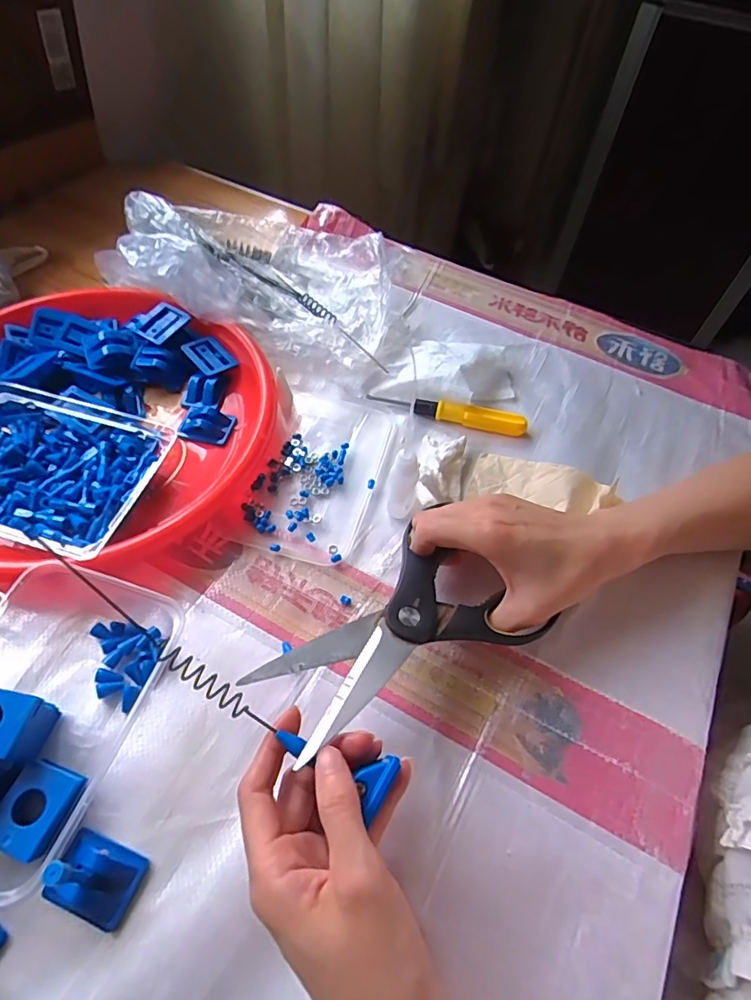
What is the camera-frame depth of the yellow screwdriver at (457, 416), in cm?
47.2
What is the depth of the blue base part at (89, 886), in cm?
26.8
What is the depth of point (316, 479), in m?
0.44
